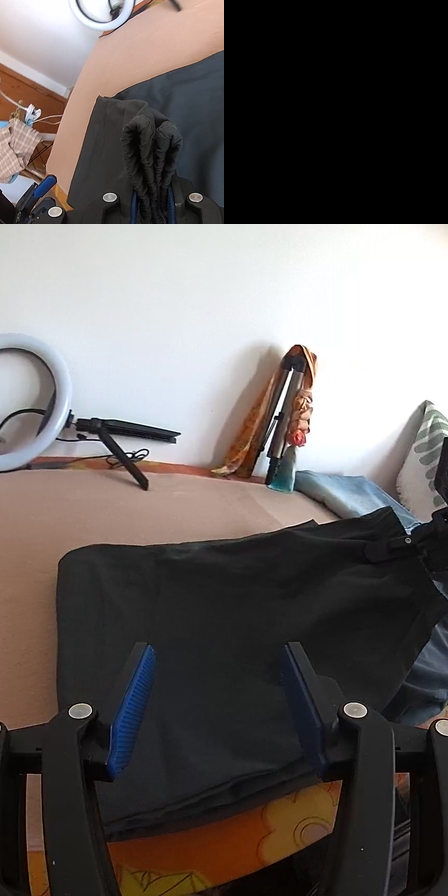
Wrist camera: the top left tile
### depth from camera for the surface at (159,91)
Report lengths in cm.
About 21.8 cm from the camera.

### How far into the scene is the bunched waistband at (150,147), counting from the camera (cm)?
8.0 cm.

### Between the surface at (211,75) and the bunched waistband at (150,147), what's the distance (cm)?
It's about 13.1 cm.

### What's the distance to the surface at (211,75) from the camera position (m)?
Depth: 0.163 m.

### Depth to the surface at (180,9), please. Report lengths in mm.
Looks like 290 mm.

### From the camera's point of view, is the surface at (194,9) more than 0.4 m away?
No

